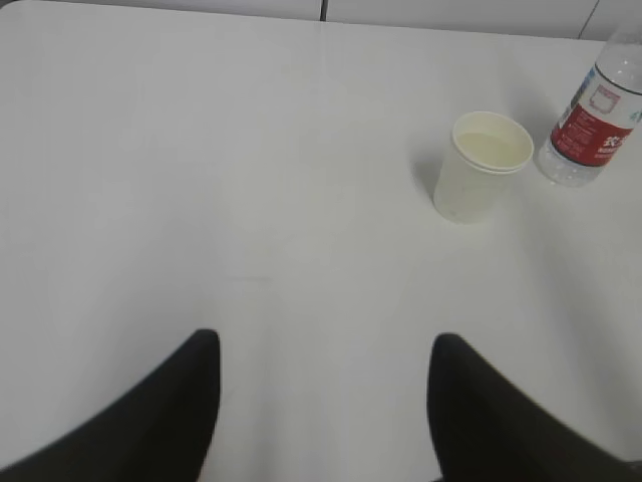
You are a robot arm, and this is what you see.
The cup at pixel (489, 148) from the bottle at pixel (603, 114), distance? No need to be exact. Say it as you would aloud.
one hundred eight millimetres
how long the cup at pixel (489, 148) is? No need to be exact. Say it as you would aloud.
ninety-nine millimetres
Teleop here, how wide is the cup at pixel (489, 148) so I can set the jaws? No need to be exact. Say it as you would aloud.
fifty-eight millimetres
